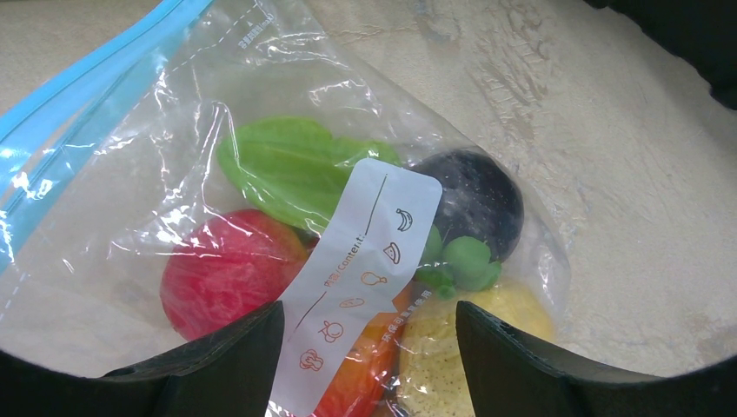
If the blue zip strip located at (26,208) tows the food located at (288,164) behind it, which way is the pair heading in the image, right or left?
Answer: Left.
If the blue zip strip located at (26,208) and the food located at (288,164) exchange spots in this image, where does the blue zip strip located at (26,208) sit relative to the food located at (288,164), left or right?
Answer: Right.
